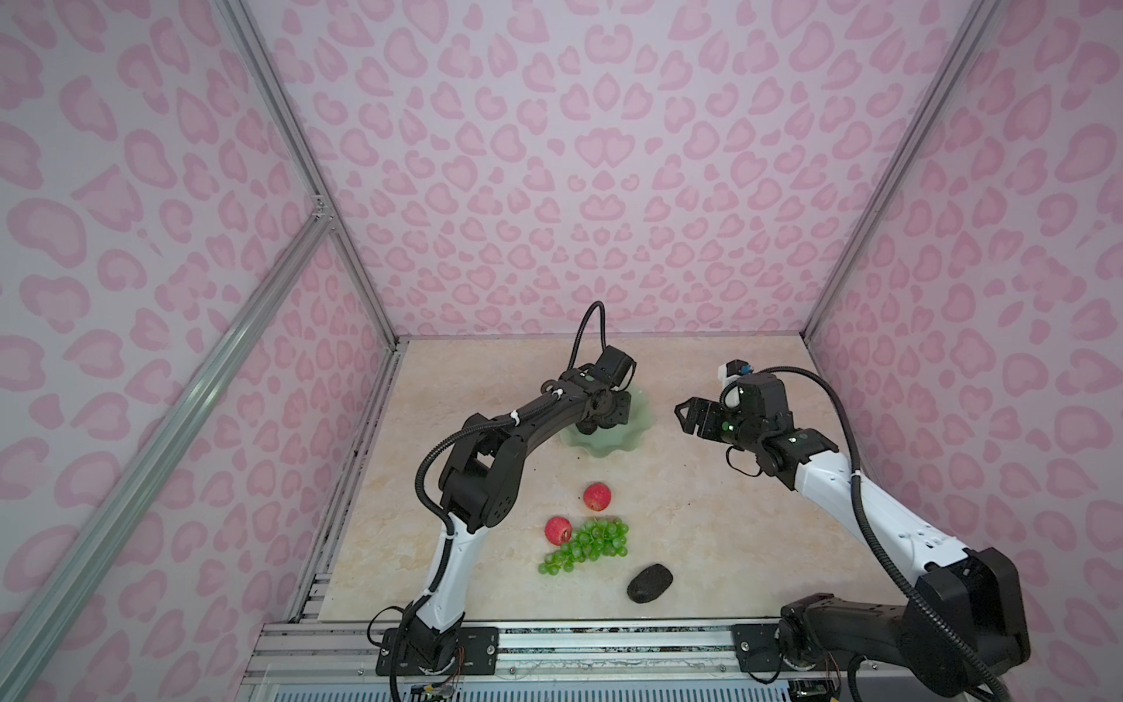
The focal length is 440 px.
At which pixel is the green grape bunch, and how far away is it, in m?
(593, 539), 0.829 m
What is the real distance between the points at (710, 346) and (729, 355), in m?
0.058
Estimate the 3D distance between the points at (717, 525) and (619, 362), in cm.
40.2
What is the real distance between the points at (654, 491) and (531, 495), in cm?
26.4
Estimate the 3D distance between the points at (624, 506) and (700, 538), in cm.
16.2
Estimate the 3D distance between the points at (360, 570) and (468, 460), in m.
0.468
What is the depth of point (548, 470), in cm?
97.8
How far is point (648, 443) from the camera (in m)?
1.016
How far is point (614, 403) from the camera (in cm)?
86.9
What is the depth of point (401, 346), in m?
1.248
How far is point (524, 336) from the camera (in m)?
1.258
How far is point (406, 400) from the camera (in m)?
1.105
